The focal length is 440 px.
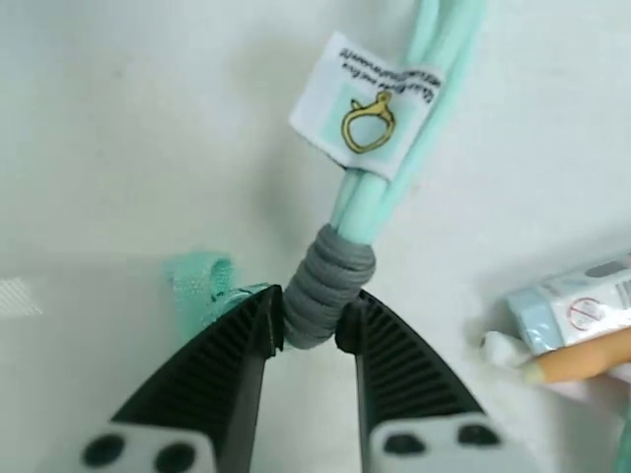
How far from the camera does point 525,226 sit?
15.1 centimetres

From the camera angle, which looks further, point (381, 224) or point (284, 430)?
point (284, 430)

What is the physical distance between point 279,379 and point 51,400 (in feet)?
0.333

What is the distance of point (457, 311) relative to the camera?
0.518ft

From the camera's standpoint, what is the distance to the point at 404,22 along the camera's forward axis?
0.492ft

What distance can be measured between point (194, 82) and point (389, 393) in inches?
4.98

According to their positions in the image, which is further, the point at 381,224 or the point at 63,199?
the point at 63,199

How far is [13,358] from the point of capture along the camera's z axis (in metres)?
0.189

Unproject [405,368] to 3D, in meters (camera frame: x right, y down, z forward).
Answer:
(0.018, 0.030, 0.100)

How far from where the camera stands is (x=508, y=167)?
148 millimetres

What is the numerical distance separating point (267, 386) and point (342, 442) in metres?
0.036

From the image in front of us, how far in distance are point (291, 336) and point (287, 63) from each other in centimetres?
9.3

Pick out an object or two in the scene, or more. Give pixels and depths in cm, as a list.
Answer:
- white label (369, 102): 11.6 cm

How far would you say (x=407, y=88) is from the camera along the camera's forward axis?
0.372 ft

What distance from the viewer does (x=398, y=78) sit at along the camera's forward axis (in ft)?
0.377

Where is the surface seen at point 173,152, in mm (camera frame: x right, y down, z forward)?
(-56, -31, 165)

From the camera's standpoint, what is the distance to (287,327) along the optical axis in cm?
13.1

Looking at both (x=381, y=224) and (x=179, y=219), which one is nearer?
(x=381, y=224)
